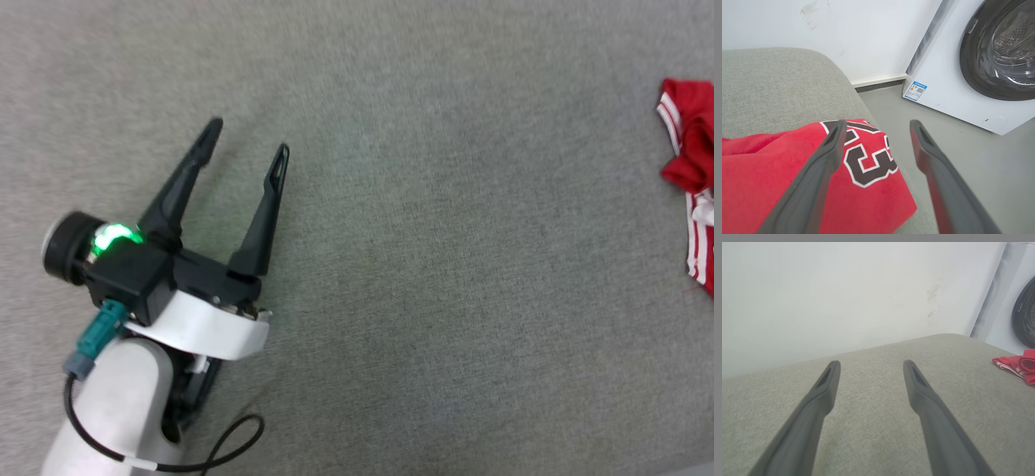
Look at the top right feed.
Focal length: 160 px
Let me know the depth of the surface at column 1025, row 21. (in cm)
Its depth is about 46.9 centimetres.
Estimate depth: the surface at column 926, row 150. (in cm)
8.0 centimetres.
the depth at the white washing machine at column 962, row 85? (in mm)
Its depth is about 695 millimetres.
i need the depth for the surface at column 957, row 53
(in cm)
That's 61.0 centimetres.
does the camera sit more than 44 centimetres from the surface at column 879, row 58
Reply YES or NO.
YES
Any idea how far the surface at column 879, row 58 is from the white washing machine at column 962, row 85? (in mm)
Straight line: 378 millimetres.
